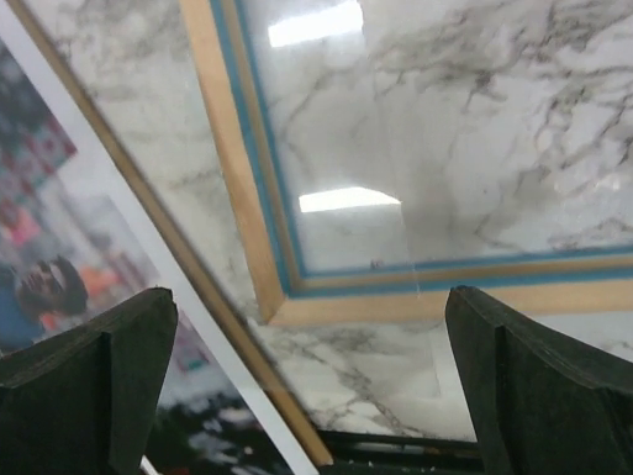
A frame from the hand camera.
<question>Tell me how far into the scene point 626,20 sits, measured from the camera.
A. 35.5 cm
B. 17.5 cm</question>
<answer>B</answer>
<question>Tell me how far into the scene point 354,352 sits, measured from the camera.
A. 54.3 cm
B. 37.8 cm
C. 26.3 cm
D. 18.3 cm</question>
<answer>C</answer>
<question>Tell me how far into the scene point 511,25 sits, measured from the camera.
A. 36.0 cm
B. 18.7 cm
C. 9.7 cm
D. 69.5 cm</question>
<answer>B</answer>
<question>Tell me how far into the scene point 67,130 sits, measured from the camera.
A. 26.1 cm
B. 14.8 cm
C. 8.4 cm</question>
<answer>A</answer>
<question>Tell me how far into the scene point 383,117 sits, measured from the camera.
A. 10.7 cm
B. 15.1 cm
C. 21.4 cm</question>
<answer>C</answer>
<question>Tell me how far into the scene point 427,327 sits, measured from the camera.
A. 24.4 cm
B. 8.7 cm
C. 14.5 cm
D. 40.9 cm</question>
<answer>A</answer>
